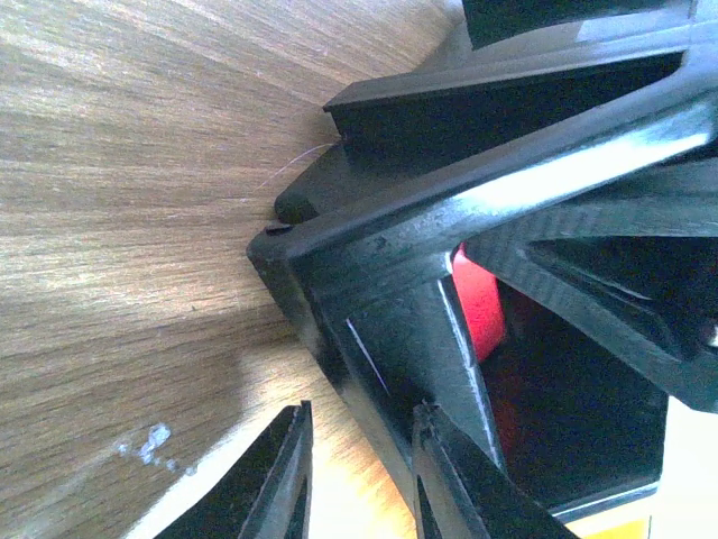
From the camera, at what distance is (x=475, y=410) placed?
94 millimetres

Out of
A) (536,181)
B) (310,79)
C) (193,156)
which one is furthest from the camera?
(310,79)

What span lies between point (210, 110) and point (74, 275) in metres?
0.04

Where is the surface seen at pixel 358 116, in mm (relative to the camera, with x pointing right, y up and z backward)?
(0, 36, -101)

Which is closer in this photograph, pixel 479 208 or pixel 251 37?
pixel 479 208

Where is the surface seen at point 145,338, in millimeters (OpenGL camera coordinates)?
(-38, -12, -78)

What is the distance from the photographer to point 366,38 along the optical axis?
0.12m

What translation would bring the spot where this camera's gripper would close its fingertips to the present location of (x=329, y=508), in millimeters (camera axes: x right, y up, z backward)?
(-9, -35, -34)

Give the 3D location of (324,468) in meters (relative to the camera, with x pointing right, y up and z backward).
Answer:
(-0.009, -0.056, -0.125)

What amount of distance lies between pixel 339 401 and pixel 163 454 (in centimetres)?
5.5

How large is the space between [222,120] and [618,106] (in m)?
0.07

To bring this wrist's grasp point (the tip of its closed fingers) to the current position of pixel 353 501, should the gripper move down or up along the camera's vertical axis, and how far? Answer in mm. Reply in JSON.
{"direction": "down", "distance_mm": 38}

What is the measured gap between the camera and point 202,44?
8.2cm

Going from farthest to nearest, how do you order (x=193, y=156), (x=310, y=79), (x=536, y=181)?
(x=310, y=79)
(x=193, y=156)
(x=536, y=181)

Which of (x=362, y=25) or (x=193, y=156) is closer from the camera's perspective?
(x=193, y=156)

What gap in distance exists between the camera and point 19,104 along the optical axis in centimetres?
6.0

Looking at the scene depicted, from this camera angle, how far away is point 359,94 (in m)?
0.10

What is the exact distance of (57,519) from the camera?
69 millimetres

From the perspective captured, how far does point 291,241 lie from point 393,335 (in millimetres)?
25

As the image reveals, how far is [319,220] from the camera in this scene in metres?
0.07

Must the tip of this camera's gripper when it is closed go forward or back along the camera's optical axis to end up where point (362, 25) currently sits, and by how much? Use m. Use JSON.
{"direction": "forward", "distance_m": 0.025}

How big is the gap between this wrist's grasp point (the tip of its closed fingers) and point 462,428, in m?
0.02

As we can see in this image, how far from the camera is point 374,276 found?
6.7cm

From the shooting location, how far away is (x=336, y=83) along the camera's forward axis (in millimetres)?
113

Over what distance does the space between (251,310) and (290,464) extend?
0.115 ft

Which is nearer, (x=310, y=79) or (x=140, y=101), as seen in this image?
(x=140, y=101)

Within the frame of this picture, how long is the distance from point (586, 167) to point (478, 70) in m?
0.04
